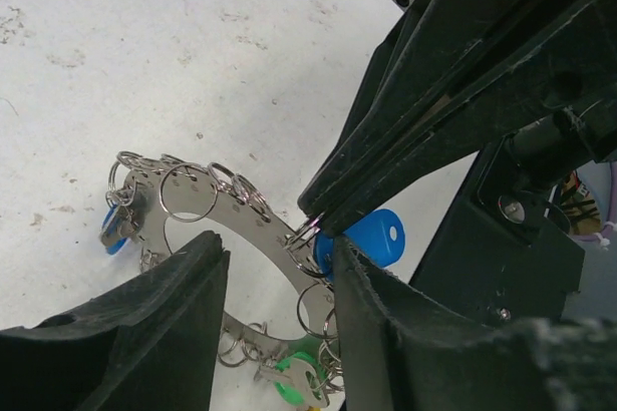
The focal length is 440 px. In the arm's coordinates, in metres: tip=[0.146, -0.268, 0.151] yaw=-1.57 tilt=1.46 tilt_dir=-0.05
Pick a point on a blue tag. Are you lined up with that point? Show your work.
Blue tag: at (376, 233)
Going straight down, the gripper lands at: (269, 247)
Error right in the picture ≈ 0.029 m
Error up in the picture ≈ 0.000 m
Picture right, in the arm's axes = (cos(yaw), sin(yaw)) = (cos(-1.57), sin(-1.57)) = (0.001, -1.000)
Picture up, in the arm's axes = (-sin(yaw), cos(yaw)) = (1.000, 0.001)
Move = error right × picture right + error up × picture up = 0.029 × (0.001, -1.000) + 0.000 × (1.000, 0.001) = (0.000, -0.029) m
New position = tip + move = (0.146, -0.268) + (0.000, -0.029) = (0.146, -0.297) m
Length of the move = √(0.000² + (-0.029)²) = 0.029 m
Lined up (within 0.02 m)? 0.029 ≥ 0.02, so no
